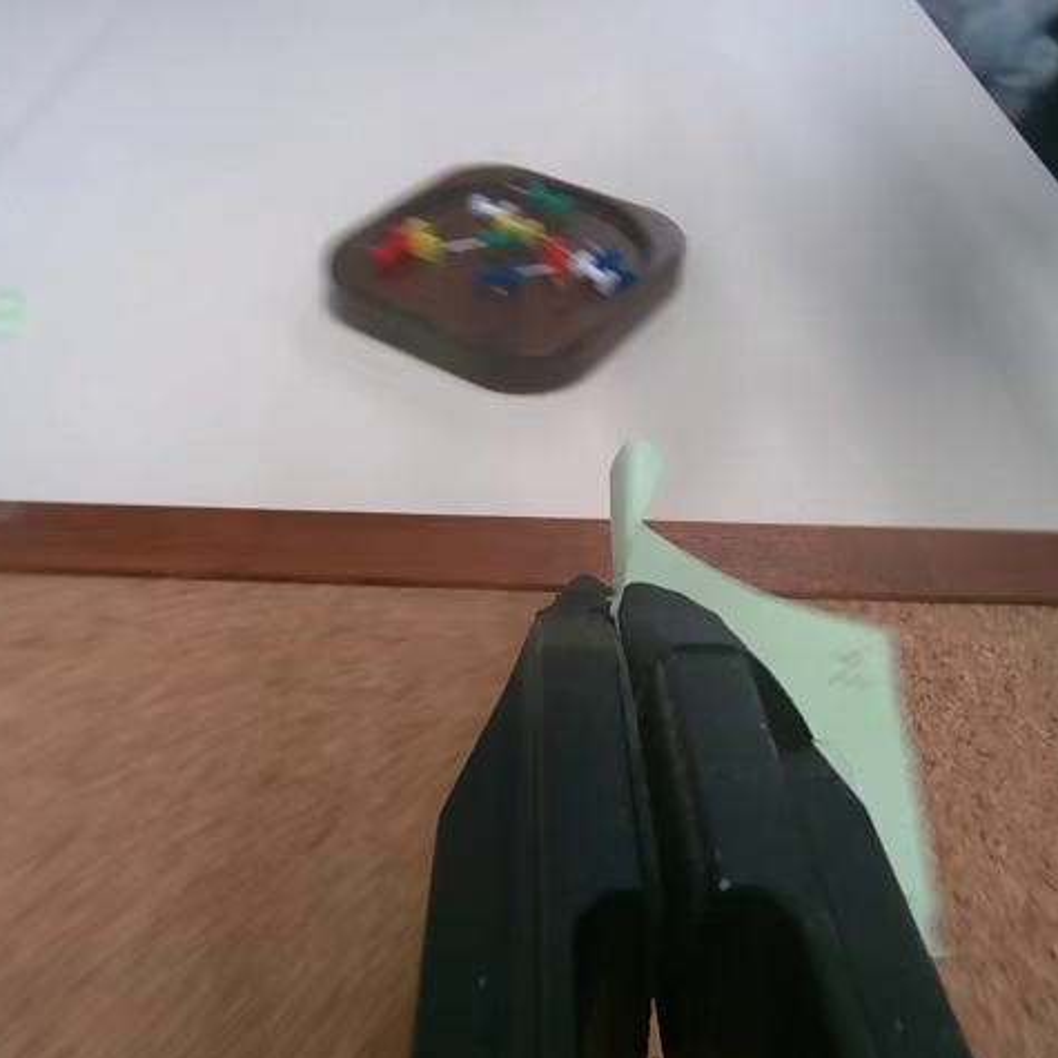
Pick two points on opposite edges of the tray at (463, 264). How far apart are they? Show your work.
Actual size ≈ 9.3 cm
Edge pixels: (354, 229), (642, 323)
Size in pixels = sqrt((642 - 354)^2 + (323 - 229)^2) = 303 px
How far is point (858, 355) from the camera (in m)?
0.25
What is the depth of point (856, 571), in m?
0.18
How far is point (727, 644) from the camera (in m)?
0.08
